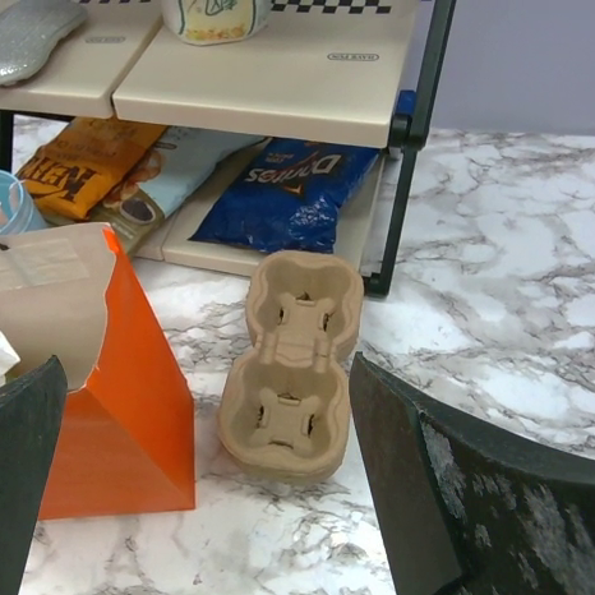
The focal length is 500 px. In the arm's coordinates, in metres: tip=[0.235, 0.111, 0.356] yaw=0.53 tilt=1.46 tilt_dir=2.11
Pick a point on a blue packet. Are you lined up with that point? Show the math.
Blue packet: at (282, 203)
Where the gripper would land if it went straight down: (272, 551)
Gap right in the image ≈ 0.036 m
Gap up in the image ≈ 0.316 m
Image right, in the arm's axes = (cos(yaw), sin(yaw)) = (cos(0.53), sin(0.53)) = (0.863, 0.506)
Image up, in the arm's axes = (-sin(yaw), cos(yaw)) = (-0.506, 0.863)
Move = gap right · image right + gap up · image up = 0.036 · (0.863, 0.506) + 0.316 · (-0.506, 0.863) = (-0.129, 0.291) m
New position = tip + move = (0.235, 0.111) + (-0.129, 0.291) = (0.106, 0.402) m
Length of the move = √((-0.129)² + 0.291²) = 0.318 m
Lined up (within 0.02 m)? 0.318 ≥ 0.02, so no
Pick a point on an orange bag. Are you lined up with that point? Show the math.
Orange bag: at (64, 296)
Where the gripper would land if it went straight down: (272, 551)
Gap right in the image ≈ -0.128 m
Gap up in the image ≈ 0.141 m
Image right, in the arm's axes = (cos(yaw), sin(yaw)) = (cos(0.53), sin(0.53)) = (0.863, 0.506)
Image up, in the arm's axes = (-sin(yaw), cos(yaw)) = (-0.506, 0.863)
Move = gap right · image right + gap up · image up = -0.128 · (0.863, 0.506) + 0.141 · (-0.506, 0.863) = (-0.182, 0.057) m
New position = tip + move = (0.235, 0.111) + (-0.182, 0.057) = (0.053, 0.168) m
Length of the move = √((-0.182)² + 0.057²) = 0.191 m
Lined up (within 0.02 m)? 0.191 ≥ 0.02, so no
